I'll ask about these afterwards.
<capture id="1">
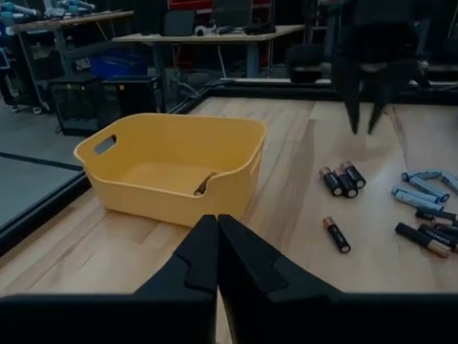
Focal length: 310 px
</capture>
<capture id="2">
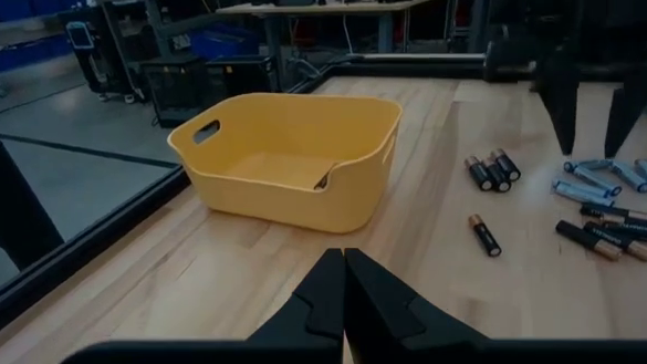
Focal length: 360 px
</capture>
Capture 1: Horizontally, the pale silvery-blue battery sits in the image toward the right.
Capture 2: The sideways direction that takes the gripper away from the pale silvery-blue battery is left.
